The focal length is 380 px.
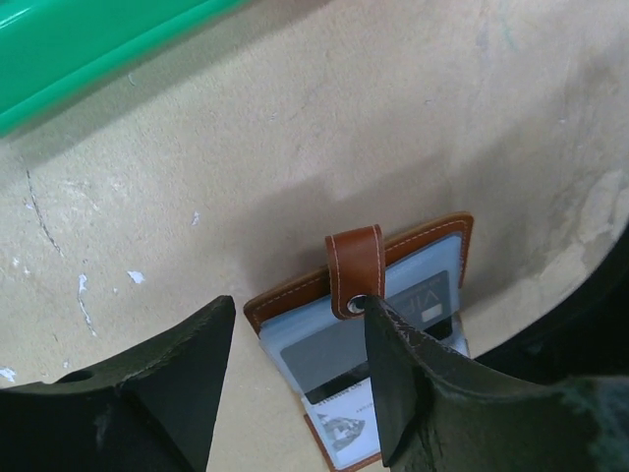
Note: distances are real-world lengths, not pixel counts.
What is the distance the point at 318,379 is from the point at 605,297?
0.125 m

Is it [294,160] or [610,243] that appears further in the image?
[610,243]

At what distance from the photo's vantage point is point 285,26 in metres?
0.150

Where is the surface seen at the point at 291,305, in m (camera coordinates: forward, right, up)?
(0.163, -0.012, -0.028)

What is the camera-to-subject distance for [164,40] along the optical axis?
116 mm

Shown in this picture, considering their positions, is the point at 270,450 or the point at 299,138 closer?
the point at 299,138

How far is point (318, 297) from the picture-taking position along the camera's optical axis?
0.538ft

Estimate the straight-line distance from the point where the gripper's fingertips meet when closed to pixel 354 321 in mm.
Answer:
35

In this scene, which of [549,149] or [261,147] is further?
[549,149]

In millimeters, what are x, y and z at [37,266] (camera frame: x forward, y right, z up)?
(156, -116, -11)

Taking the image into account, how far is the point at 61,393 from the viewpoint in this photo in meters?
0.050

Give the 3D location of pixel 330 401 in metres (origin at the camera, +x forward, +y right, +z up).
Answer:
(0.202, 0.006, -0.086)

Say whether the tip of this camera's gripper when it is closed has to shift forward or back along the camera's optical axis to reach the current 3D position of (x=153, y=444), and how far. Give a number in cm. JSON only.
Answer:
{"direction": "back", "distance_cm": 7.5}

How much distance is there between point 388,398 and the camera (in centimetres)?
10.0

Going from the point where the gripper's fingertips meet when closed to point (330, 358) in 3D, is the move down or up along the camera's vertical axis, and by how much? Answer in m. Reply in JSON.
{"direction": "down", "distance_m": 0.032}

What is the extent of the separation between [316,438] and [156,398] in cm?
17.0

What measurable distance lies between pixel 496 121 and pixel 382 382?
0.473 feet

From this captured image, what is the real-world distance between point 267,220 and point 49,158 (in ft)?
0.288

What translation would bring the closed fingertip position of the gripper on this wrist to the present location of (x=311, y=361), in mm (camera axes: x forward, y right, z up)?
(29, 4, -32)

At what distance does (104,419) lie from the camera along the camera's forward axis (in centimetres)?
5.6

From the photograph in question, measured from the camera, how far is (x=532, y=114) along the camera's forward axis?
7.52 inches

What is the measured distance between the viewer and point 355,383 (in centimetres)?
20.0

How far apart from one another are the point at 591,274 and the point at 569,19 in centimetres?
12.3

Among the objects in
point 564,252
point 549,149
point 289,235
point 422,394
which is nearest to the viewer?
point 422,394

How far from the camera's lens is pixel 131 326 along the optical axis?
0.174 m

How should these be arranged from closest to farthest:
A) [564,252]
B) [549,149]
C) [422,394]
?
[422,394] → [549,149] → [564,252]

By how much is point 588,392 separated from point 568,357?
0.146 metres
